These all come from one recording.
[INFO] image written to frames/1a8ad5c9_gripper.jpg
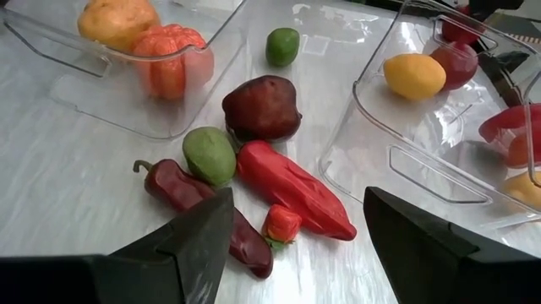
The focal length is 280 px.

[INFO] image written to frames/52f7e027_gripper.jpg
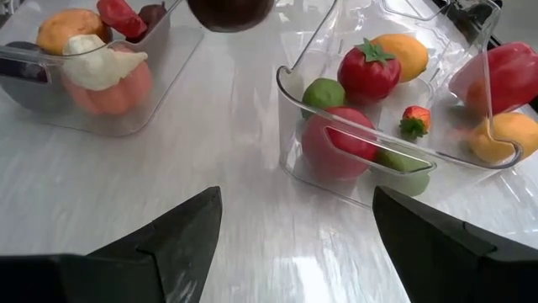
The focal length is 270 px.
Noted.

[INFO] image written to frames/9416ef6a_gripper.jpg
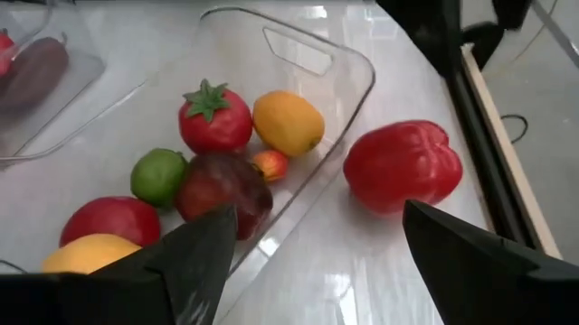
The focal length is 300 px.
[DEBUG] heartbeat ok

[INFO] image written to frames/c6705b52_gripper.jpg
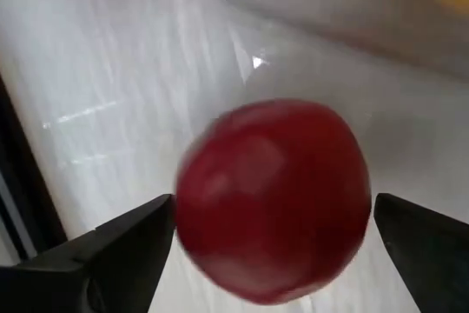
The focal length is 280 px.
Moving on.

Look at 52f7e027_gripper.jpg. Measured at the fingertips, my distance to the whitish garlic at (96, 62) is 19.7 centimeters.
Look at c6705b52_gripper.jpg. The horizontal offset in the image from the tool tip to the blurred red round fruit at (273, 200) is 0.3 centimeters to the left.
